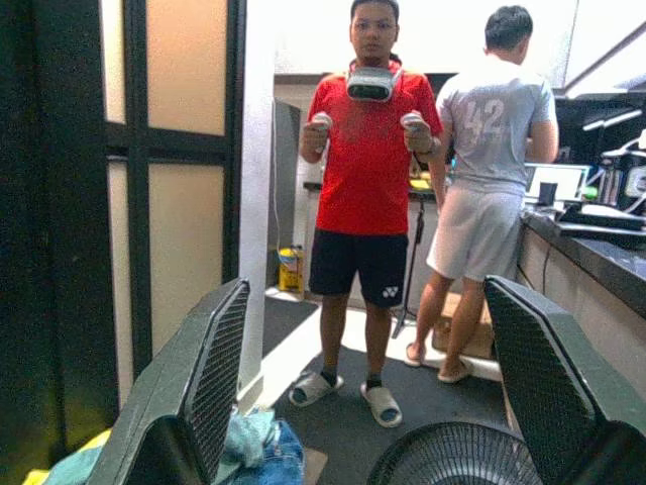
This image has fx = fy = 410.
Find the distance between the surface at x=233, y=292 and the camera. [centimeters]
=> 10.1 centimeters
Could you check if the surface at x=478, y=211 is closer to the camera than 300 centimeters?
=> yep
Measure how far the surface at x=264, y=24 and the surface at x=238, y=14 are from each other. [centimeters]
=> 15.9 centimeters
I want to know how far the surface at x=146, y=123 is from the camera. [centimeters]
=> 95.5 centimeters
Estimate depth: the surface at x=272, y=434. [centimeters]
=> 55.1 centimeters
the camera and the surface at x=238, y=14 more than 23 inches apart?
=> yep
